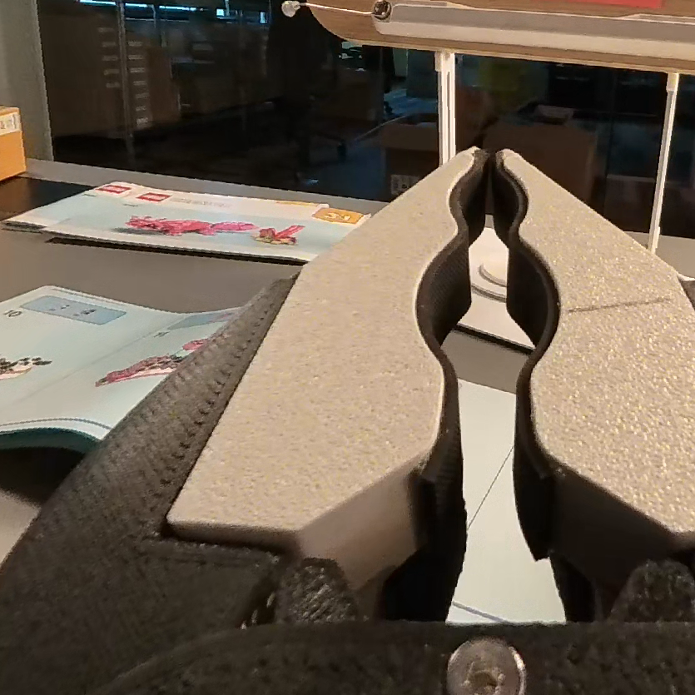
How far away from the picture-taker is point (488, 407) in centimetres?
29.8

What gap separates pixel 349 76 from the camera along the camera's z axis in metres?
4.164

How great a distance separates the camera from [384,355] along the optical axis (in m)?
0.086

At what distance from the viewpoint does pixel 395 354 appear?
87mm

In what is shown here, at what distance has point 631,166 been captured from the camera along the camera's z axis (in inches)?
148.73

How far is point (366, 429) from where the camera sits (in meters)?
0.079
